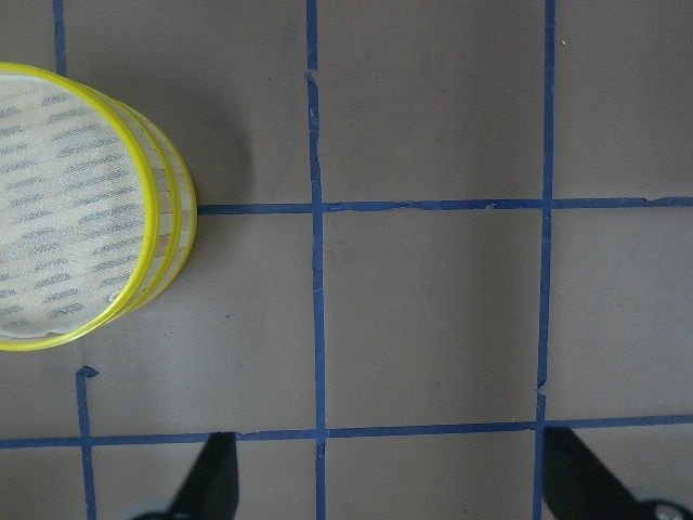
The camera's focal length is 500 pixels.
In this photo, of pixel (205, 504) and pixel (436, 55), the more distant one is pixel (436, 55).
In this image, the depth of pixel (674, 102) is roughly 51.2 cm.
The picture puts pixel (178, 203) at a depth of 44.0 cm.
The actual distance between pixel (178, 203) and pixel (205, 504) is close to 36.2 cm.
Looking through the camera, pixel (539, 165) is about 51.3 cm away.
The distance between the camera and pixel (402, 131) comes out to 50.3 cm.
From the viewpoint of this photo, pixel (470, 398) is 53.6 cm away.
